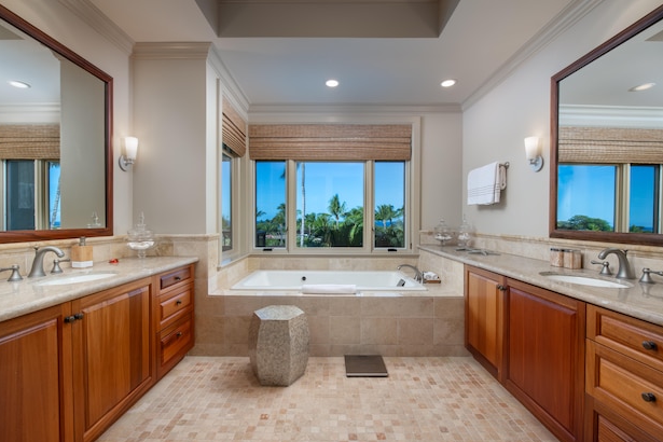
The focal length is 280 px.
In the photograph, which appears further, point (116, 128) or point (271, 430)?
point (116, 128)

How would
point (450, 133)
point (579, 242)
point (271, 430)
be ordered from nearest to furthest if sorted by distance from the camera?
point (271, 430) < point (579, 242) < point (450, 133)

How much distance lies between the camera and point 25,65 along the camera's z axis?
157 centimetres

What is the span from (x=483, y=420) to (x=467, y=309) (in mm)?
852

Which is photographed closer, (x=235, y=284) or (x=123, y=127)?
(x=123, y=127)

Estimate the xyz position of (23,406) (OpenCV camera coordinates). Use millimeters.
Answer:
(-1125, 679, 1023)

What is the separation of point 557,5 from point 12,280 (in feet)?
11.6

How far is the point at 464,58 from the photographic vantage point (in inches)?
95.4

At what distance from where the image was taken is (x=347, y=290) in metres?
2.40

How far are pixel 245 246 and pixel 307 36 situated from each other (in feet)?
7.62

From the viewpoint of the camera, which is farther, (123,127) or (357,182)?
(357,182)

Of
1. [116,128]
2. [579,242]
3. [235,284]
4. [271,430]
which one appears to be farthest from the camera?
[235,284]

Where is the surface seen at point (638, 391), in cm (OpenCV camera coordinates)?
(111, 62, 99)

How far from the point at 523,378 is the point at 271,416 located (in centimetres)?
150

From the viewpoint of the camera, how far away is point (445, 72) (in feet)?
8.71

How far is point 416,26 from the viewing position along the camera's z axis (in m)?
2.13

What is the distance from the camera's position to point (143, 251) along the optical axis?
7.27 feet

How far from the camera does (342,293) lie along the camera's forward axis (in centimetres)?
238

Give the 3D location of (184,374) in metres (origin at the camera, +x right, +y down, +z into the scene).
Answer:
(-1.09, 1.14, 2.07)

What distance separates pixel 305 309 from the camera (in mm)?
2331

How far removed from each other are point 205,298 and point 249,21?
223 centimetres

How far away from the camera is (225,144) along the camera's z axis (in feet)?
9.48

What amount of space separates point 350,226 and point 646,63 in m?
2.72
